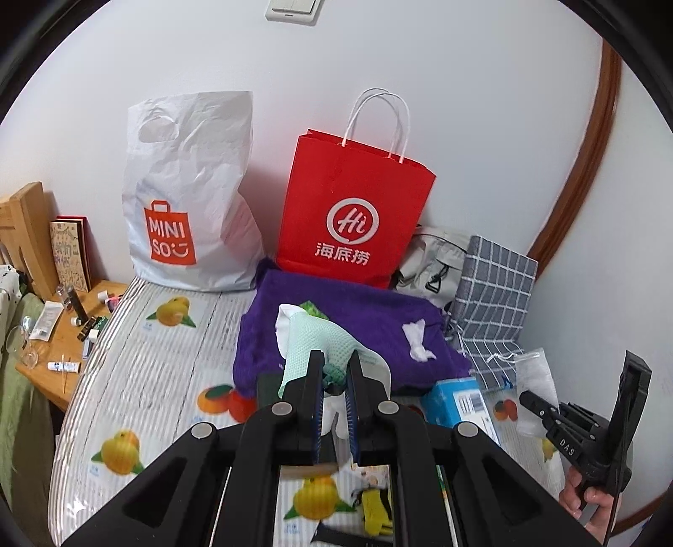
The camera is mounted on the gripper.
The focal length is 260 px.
Q1. How far into the scene is the point at 430,213, counting from the camera? Tell me briefly.
A1. About 53.8 centimeters from the camera.

Q2. Along the viewing direction, how far away is the point at 415,171? Tell me briefly.
A2. The point at 415,171 sits about 36.1 centimeters away.

Q3. Depth ordering question: the point at 470,251 in front of the point at 195,441 relative to the camera? (Y/N)
A3. N

Q4. Which one's nearer, the point at 541,360 or the point at 451,383? Tell me briefly.
A4. The point at 541,360 is nearer the lens.

